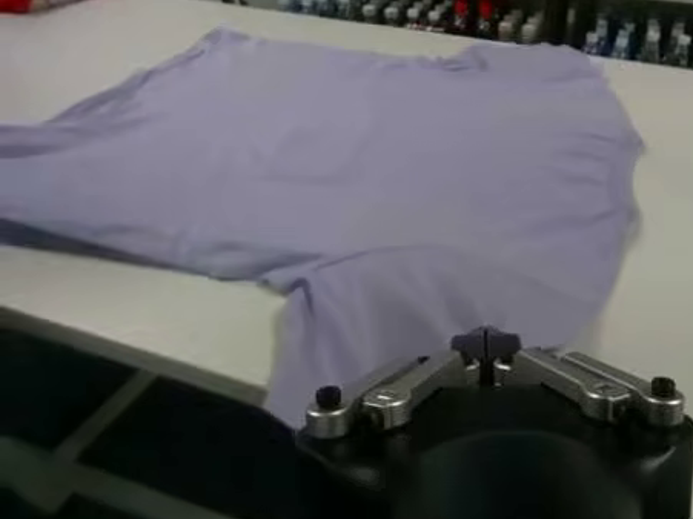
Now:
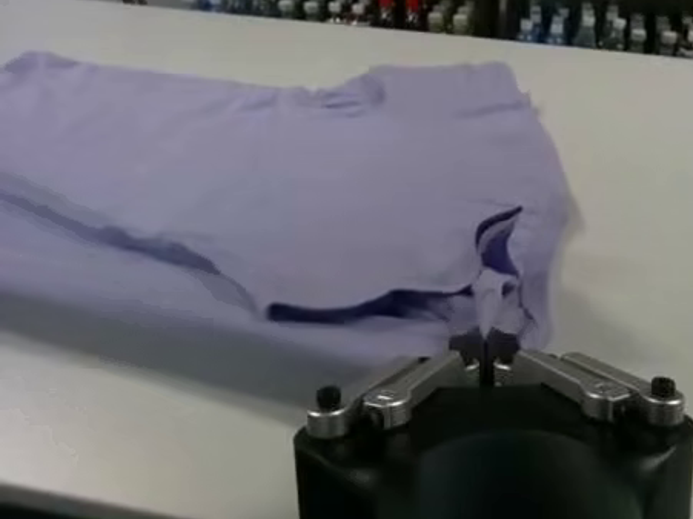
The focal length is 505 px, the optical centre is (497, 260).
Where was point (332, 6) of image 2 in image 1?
[411, 12]
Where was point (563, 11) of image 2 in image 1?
[629, 26]
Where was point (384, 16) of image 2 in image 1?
[458, 23]
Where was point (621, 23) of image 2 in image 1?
[686, 40]
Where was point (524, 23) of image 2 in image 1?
[590, 36]
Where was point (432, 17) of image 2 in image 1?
[502, 26]
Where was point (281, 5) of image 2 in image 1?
[365, 10]
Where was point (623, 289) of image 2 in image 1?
[661, 274]
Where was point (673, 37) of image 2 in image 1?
out of view
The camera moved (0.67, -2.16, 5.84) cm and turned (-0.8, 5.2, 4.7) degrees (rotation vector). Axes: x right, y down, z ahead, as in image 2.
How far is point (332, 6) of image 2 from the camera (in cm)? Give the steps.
In image 1: (411, 12)
Lens distortion: small
With the camera's turn undone = (411, 12) rotated by (0.8, -5.2, -4.7) degrees = (341, 8)
Shift in x = 341 − 332 = 9 px, too small to triangulate
Estimated depth ≈ 139.9 cm
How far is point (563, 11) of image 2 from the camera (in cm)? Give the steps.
In image 1: (629, 26)
Lens distortion: small
With the camera's turn undone = (629, 26) rotated by (0.8, -5.2, -4.7) degrees = (562, 14)
Shift in y = 14 − 11 = 3 px, too small to triangulate
Estimated depth ≈ 143.4 cm
